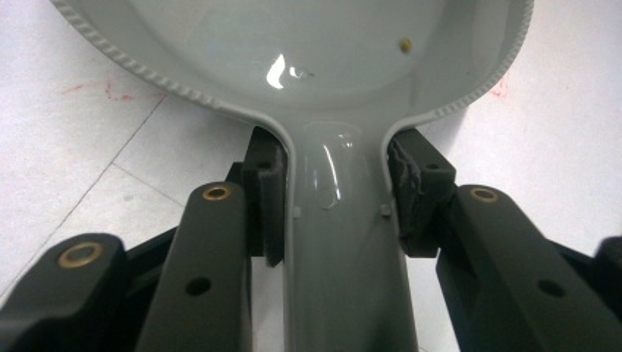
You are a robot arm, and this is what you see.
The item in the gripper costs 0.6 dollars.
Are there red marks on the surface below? Yes, there are a few faint red marks on it.
The spot near column 308, row 44 to the spot at column 239, row 43, how far? About 2.5 cm.
How far from the spot at column 556, row 88 is the spot at column 495, row 15? About 6.5 cm.
Checking: how far is the spot at column 68, row 162 from the spot at column 474, row 332? About 12.3 cm.
Kindly provide the distance between the spot at column 288, row 214 and the spot at column 12, row 178. About 8.7 cm.
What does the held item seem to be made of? Smooth, shiny plastic
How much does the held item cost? 0.6 dollars
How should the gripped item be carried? Level, so nothing inside spills
